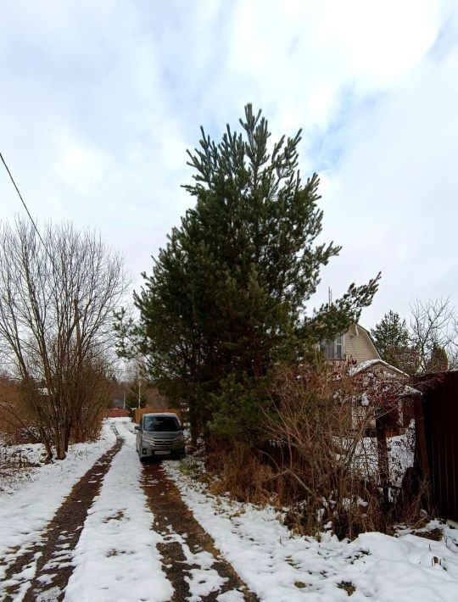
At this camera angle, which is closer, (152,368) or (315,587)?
(315,587)

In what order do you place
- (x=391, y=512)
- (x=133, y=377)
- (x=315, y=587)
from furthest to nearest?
(x=133, y=377), (x=391, y=512), (x=315, y=587)

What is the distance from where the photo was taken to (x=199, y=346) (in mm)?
11672

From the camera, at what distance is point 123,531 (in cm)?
621

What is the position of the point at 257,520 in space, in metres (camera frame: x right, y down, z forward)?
(0.45, 3.51, 6.76)

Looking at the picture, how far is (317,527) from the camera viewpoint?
589 cm

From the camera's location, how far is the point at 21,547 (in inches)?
224

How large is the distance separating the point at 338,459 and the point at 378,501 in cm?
79

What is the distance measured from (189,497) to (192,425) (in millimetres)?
5705

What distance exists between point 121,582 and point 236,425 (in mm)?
4138

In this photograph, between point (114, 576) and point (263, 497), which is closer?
point (114, 576)

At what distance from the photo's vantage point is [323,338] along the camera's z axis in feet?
30.9

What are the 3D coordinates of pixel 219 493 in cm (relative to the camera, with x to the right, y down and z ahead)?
(-20, 403, 884)

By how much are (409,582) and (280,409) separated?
4.11 metres

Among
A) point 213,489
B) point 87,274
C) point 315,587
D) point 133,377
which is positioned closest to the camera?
point 315,587

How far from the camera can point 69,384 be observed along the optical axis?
56.0 feet

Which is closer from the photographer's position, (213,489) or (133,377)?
(213,489)

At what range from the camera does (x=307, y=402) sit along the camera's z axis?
6.67 metres

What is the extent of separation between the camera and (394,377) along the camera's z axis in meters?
6.57

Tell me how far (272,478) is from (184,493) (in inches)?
96.8

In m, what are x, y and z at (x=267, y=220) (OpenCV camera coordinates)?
(0.88, -1.84, 9.69)

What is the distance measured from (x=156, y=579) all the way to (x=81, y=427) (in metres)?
20.5

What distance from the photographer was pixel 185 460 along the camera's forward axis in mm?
14180
